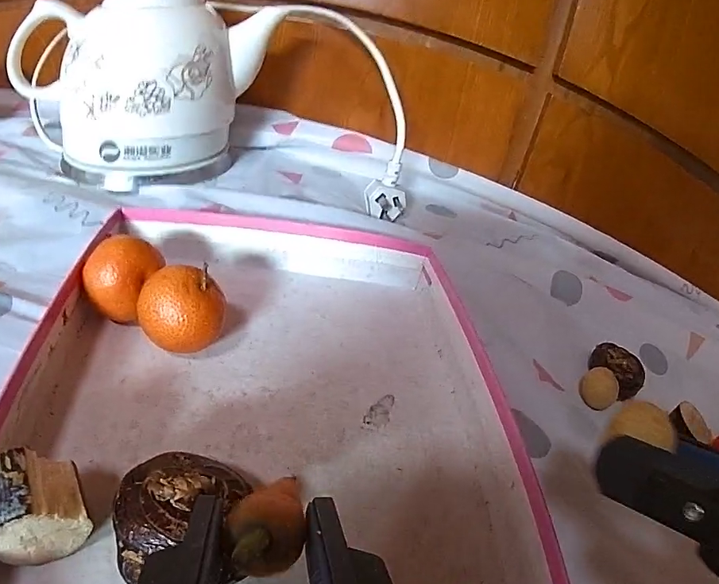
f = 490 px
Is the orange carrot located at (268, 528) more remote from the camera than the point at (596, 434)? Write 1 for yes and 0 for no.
0
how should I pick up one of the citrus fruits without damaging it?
Grip it gently around its widest part, since too much squeeze could bruise or split the skin.
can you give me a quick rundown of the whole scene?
A white tray with a pink rim sits on a patterned cloth, holding two orange citrus fruits, a dark brown round item, a cut piece with pale flesh and a small carrot-like item by the gripper fingers. Behind it is a white floral electric kettle with its cord and plug lying on the cloth, against a wooden panel. More small round items are on the cloth to the right, near part of another black gripper or tool.
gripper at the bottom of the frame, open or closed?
Partly open, fingers apart
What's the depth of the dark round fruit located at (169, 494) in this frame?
11.8 centimetres
